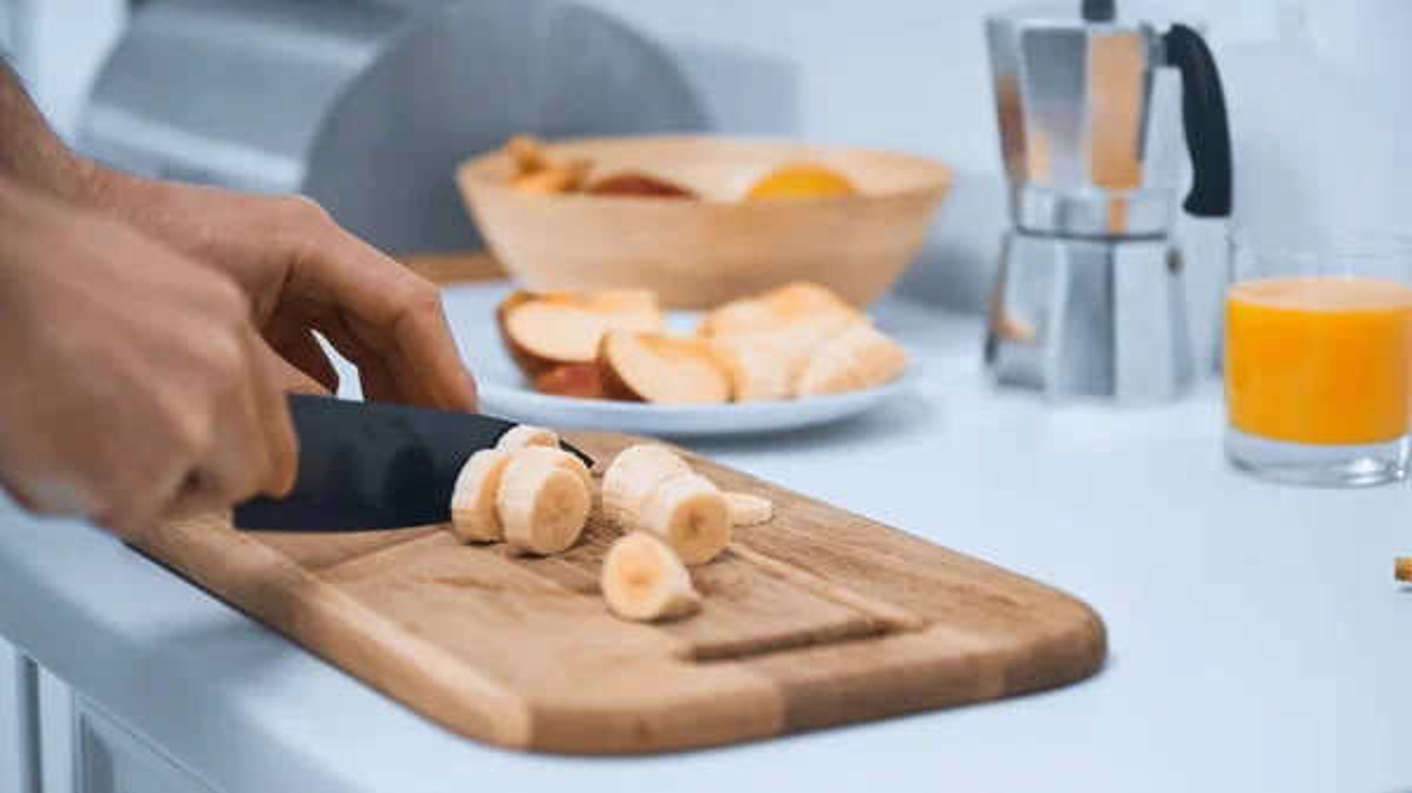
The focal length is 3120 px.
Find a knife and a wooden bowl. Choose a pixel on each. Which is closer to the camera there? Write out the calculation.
Knife: pixel (375, 464), depth ≈ 131.4 cm
Wooden bowl: pixel (711, 222), depth ≈ 172.1 cm
Depths: 131.4 < 172.1
Closer: knife
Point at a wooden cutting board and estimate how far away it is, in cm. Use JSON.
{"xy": [655, 681], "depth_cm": 116.3}
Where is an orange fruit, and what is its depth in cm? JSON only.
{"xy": [801, 182], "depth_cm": 179.4}
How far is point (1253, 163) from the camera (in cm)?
167.9
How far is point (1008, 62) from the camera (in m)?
1.640
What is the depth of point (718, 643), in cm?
119.3
